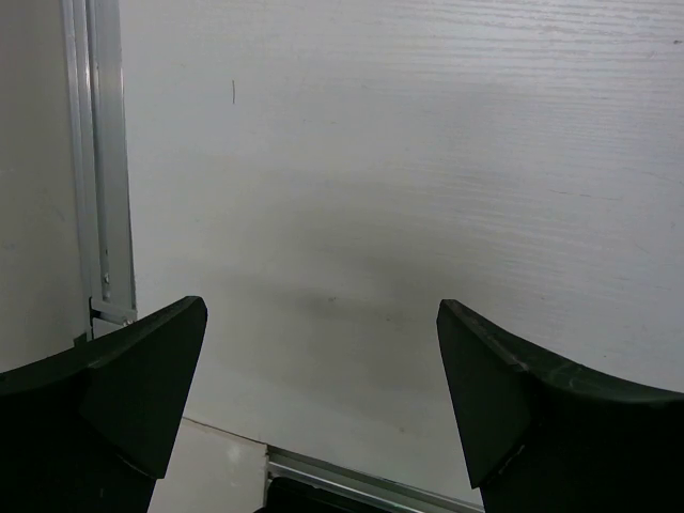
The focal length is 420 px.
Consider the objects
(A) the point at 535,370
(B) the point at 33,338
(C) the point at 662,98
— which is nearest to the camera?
(A) the point at 535,370

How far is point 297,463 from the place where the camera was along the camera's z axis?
33.1 cm

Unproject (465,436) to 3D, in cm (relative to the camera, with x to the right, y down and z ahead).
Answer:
(3.7, 4.9, 11.7)

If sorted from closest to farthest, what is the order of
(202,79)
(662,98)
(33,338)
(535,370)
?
1. (535,370)
2. (662,98)
3. (202,79)
4. (33,338)

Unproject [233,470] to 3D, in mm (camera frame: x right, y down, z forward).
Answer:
(-82, 171, 342)

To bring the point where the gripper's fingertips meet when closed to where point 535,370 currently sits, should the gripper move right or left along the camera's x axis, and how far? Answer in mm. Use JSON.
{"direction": "right", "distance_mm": 45}

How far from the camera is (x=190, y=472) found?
0.355 m

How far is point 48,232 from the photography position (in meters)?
0.354

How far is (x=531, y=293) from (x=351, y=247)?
110mm

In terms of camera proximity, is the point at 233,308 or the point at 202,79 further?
the point at 233,308

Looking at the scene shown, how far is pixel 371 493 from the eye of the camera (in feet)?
1.036

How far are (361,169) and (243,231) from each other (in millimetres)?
92

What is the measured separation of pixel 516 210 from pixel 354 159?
0.097m

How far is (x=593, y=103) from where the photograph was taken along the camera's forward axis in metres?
0.209

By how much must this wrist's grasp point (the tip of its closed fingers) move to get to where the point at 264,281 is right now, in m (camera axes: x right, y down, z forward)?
(-0.042, -0.003, 0.141)

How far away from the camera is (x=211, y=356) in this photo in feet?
1.061

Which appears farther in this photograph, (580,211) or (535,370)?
(580,211)

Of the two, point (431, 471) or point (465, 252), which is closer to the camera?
point (465, 252)

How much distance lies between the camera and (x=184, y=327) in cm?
13.2

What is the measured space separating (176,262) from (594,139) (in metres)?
0.275

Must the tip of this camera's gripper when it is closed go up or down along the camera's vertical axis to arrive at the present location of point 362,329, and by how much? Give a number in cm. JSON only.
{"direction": "down", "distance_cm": 2.8}

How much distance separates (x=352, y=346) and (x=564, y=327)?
131mm

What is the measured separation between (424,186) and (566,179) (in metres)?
0.075

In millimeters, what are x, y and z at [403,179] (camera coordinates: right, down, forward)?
(41, -49, 245)

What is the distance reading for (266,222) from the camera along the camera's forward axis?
27.8 centimetres

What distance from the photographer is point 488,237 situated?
240 millimetres

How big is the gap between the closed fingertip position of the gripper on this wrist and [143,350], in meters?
0.062
